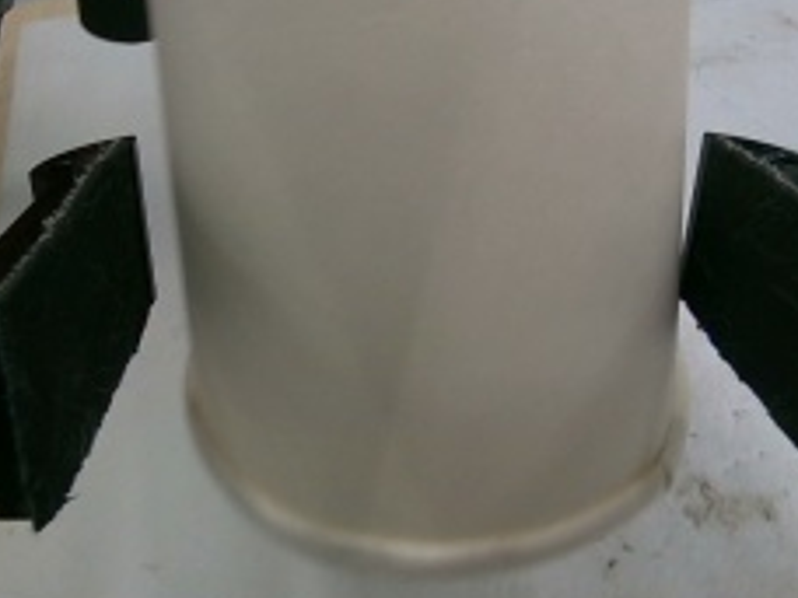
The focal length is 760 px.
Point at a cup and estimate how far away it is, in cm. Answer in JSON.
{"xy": [421, 159], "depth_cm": 7.6}
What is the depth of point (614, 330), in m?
0.089
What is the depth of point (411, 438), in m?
0.102
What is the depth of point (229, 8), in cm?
7.7
